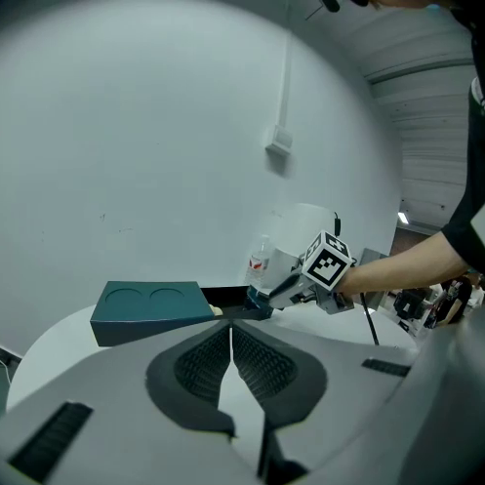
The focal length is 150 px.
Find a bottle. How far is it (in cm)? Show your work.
Location: (259, 262)
Edges: (251, 285), (266, 235)
Size in the image = √((266 − 251)² + (285 − 235)²) = 52 px
Physical size ≈ 18.9 cm
Depth = focal length × physical size ÷ size in the image = 150 × 18.9 ÷ 52 = 54.5 cm
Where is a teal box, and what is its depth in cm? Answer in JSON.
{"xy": [133, 311], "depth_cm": 24.6}
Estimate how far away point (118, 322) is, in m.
0.211
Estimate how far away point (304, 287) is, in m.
0.260
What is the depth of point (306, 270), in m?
0.237
